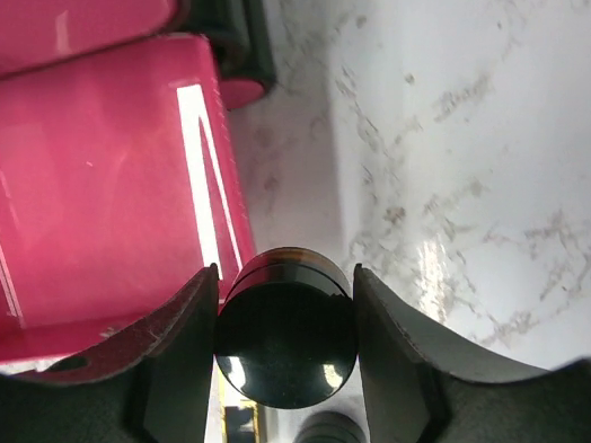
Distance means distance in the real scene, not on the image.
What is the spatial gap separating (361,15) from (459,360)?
0.247 metres

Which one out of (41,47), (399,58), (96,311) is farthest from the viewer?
(399,58)

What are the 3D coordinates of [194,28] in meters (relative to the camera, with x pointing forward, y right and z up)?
(0.171, -0.039, 0.075)

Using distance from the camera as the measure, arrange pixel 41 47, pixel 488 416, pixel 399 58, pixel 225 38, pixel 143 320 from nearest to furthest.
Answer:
1. pixel 488 416
2. pixel 143 320
3. pixel 41 47
4. pixel 225 38
5. pixel 399 58

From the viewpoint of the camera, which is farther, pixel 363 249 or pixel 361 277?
pixel 363 249

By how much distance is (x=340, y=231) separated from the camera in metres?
0.277

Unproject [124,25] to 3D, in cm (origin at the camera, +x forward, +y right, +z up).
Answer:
(15.3, -6.0, 6.9)

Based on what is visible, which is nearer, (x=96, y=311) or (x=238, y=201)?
(x=238, y=201)

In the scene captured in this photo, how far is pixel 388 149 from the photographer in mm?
270

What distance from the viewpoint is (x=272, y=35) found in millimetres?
280

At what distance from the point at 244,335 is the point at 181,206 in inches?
4.35

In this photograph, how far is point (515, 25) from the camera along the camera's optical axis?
25.5cm

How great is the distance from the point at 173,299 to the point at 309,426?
0.191 m

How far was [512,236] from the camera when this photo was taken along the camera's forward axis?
259mm

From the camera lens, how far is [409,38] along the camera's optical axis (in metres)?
0.266

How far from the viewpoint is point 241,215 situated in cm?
20.2

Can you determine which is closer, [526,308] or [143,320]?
[143,320]

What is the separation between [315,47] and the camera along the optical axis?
10.86 inches

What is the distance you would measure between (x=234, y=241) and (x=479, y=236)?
14.9 cm

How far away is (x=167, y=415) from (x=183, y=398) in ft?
0.037

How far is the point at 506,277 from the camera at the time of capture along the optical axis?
0.261 m

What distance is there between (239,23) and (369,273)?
0.400 ft

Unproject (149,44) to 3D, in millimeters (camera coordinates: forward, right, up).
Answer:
(207, -69, 84)
